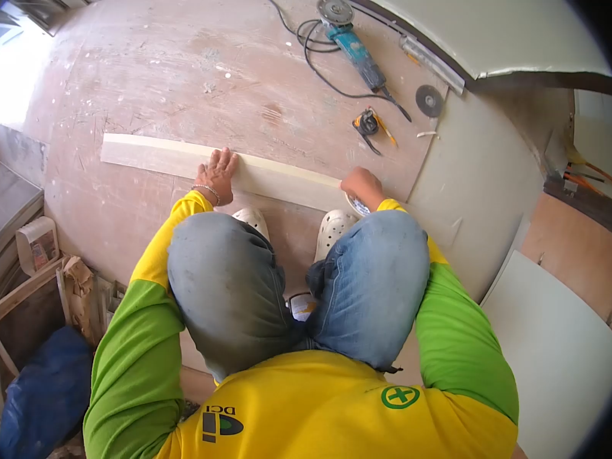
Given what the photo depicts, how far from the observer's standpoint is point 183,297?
232mm

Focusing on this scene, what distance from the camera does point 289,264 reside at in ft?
2.295

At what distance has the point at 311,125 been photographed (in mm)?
570

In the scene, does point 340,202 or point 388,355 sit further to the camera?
point 340,202

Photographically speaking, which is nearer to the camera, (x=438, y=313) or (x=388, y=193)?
(x=438, y=313)

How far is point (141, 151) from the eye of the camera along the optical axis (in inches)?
19.69

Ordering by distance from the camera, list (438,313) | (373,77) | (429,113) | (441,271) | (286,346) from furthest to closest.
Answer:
(429,113) → (373,77) → (286,346) → (441,271) → (438,313)

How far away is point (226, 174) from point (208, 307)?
34.8cm

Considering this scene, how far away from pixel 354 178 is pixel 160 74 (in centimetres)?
59.3

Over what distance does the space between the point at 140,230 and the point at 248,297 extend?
531mm

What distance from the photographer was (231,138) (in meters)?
0.551

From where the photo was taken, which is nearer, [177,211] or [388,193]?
[177,211]

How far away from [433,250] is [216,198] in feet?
1.304

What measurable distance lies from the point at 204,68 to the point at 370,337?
2.275ft

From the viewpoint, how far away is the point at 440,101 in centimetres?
58.6

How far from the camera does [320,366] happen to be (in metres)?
0.284

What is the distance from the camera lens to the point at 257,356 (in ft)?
0.981

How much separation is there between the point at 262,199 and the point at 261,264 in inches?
14.72

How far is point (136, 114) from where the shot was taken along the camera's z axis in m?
0.480

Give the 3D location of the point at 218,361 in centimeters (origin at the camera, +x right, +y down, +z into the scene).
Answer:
(-12.4, 19.3, 28.9)

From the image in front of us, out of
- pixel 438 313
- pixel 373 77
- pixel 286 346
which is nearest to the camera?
pixel 438 313

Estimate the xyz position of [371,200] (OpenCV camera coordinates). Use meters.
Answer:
(0.136, -0.060, 0.476)

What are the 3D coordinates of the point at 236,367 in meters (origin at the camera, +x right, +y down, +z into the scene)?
(-0.098, 0.201, 0.293)
